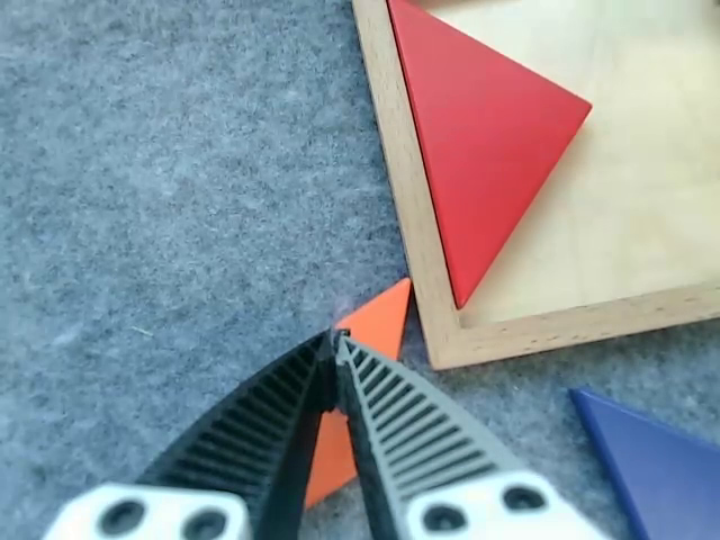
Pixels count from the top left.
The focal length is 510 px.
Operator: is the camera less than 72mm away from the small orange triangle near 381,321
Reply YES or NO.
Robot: NO
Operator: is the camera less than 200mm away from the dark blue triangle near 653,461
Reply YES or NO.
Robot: YES
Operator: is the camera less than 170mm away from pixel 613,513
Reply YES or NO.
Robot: YES
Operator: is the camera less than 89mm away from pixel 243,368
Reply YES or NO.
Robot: NO
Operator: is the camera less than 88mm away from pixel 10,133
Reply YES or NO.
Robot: NO
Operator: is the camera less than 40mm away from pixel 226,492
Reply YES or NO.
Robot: NO
